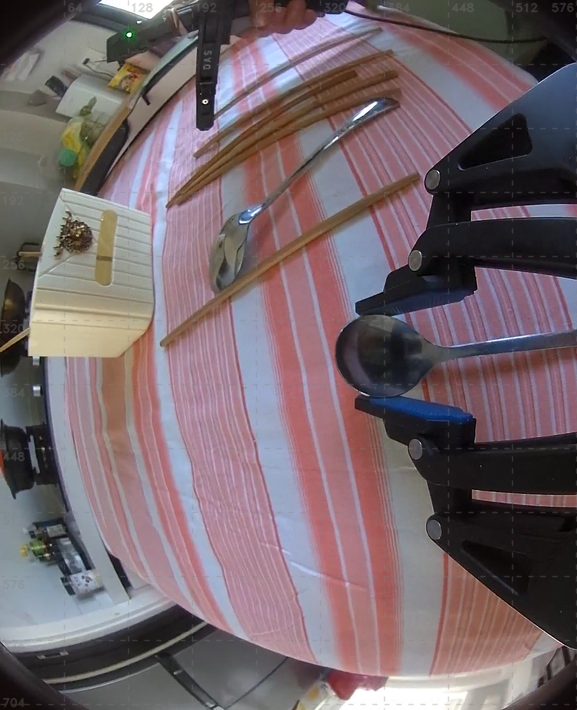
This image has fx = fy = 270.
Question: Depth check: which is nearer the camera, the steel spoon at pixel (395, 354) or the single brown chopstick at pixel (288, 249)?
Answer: The steel spoon.

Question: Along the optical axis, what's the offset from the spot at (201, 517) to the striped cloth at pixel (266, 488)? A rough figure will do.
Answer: -4 cm.

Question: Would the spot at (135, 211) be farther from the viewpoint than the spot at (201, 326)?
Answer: Yes.

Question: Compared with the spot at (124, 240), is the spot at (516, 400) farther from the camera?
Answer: No.

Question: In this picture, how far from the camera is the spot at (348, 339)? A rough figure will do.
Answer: 11 cm.

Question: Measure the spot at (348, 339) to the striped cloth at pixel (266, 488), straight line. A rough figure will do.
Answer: 11 cm.

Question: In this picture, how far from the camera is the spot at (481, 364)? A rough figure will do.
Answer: 10 cm.

